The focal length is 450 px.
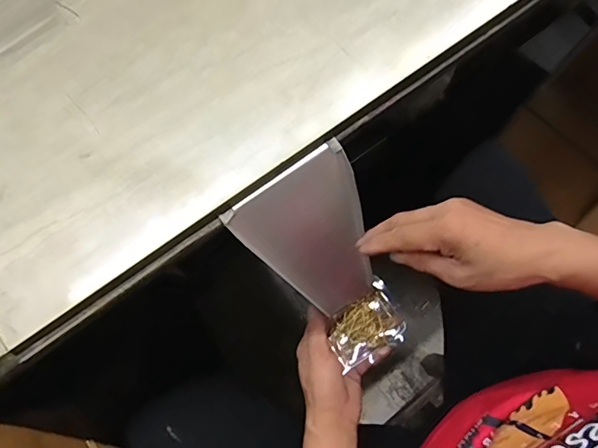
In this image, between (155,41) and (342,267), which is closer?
(155,41)

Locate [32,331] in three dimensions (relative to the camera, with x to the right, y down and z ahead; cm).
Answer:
(-20.0, 8.1, 33.7)

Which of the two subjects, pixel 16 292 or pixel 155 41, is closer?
pixel 16 292

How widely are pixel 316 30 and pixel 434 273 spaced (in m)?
0.23

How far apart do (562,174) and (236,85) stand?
1.13 meters

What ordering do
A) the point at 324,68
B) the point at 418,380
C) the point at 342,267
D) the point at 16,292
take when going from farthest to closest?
1. the point at 418,380
2. the point at 342,267
3. the point at 324,68
4. the point at 16,292

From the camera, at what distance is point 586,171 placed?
3.877 ft

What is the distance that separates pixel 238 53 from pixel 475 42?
21.5 centimetres

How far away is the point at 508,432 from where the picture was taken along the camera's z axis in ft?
1.05

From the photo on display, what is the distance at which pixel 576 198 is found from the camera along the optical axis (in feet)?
4.08

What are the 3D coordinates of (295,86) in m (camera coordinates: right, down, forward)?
(-0.003, -0.119, 0.387)

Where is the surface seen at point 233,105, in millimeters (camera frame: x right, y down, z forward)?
(-56, -101, 382)

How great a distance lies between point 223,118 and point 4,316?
228 millimetres

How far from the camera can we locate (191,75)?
389 mm

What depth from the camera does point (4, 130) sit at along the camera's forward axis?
376 mm

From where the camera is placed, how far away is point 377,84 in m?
0.39

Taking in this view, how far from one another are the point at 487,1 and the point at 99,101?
0.35 meters

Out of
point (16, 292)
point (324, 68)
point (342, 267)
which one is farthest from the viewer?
point (342, 267)

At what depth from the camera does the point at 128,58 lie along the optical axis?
394 millimetres

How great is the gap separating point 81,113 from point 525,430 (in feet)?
1.38

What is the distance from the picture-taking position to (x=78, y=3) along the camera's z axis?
41.0cm

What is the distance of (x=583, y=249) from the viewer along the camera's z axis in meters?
0.33
